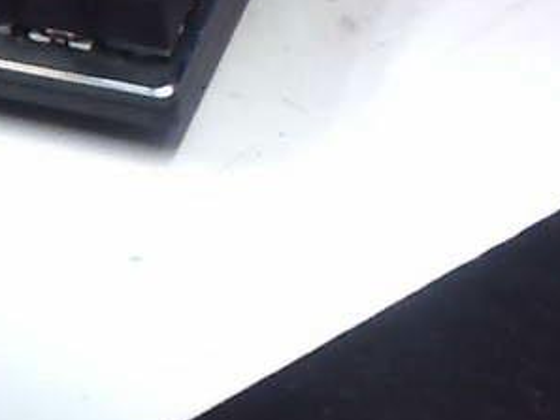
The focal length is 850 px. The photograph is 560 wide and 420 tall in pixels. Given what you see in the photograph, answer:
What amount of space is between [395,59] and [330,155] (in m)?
0.044

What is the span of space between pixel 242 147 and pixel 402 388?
0.255ft

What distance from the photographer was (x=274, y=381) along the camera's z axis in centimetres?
17.7

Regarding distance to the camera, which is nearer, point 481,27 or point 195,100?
point 195,100

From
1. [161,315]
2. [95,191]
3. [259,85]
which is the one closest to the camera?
[161,315]

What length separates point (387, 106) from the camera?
0.782 ft

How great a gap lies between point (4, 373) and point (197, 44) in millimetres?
87

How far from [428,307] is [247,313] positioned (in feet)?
0.130

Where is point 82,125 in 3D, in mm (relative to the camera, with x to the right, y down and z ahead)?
(-53, -23, 226)

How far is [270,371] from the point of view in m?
0.180

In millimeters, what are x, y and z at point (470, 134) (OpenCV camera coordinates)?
(49, -19, 233)

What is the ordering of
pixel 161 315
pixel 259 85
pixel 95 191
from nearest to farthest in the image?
1. pixel 161 315
2. pixel 95 191
3. pixel 259 85

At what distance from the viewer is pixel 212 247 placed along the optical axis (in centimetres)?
20.1

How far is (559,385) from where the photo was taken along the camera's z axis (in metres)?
0.182

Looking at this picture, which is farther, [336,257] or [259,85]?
[259,85]

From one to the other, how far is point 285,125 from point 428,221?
0.154ft

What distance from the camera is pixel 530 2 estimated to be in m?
0.274

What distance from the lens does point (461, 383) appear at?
18.0 cm

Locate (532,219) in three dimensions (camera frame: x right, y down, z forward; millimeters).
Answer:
(59, 2, 214)

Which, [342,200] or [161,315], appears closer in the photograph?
[161,315]

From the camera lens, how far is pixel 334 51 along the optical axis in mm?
253

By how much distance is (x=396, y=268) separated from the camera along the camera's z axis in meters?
0.201

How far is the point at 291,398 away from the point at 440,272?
49 millimetres
